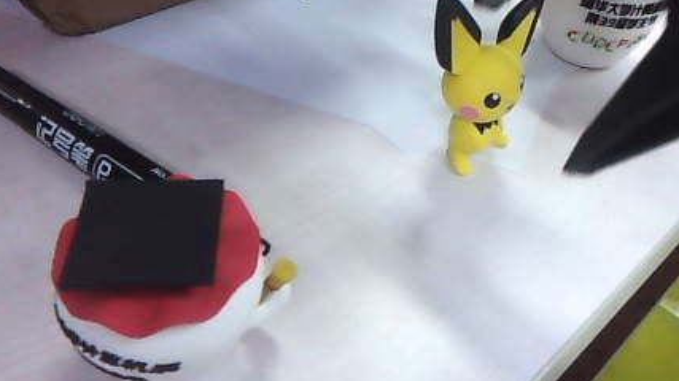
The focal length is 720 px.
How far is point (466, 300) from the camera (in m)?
0.242
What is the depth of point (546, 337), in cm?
23.5
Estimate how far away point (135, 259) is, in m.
0.174
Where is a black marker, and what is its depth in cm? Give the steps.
Location: (51, 121)
Edges: (52, 150), (76, 113)
Apparent span = √((76 - 52)² + (150 - 113)²) = 44 px
Actual span ≈ 1.6 cm
Depth = focal length × actual span / apparent span = 720 × 1.6 / 44 = 26.2 cm
